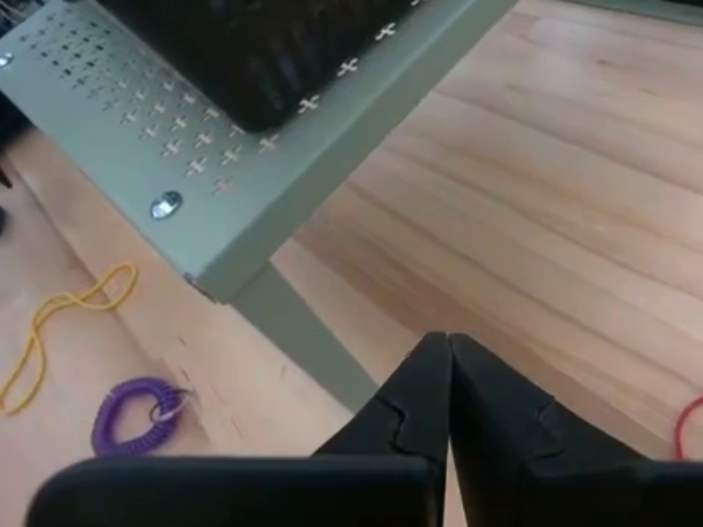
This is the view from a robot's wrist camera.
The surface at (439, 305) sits 269 mm from the camera.
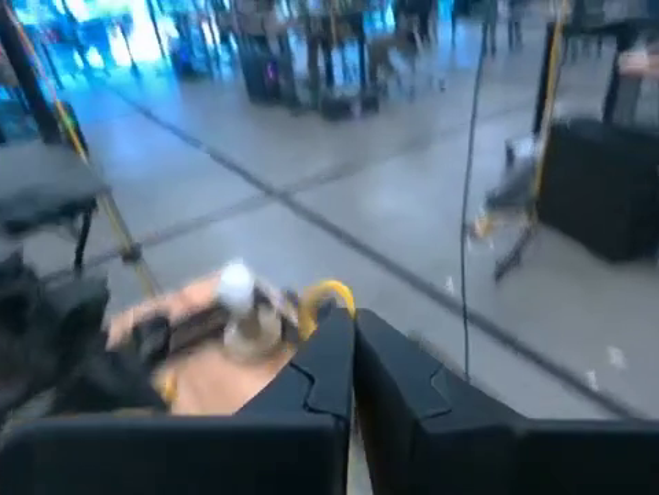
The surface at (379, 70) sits 4805 mm from the camera.
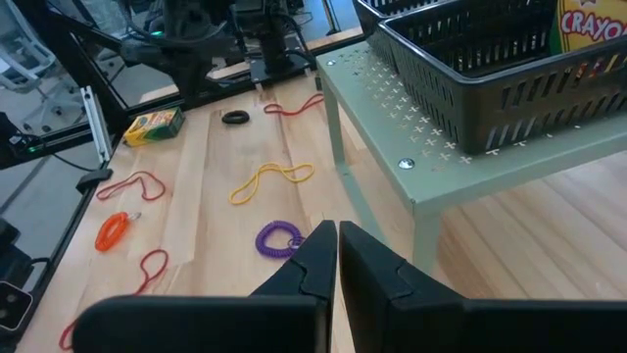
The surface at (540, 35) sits 227 mm from the camera.
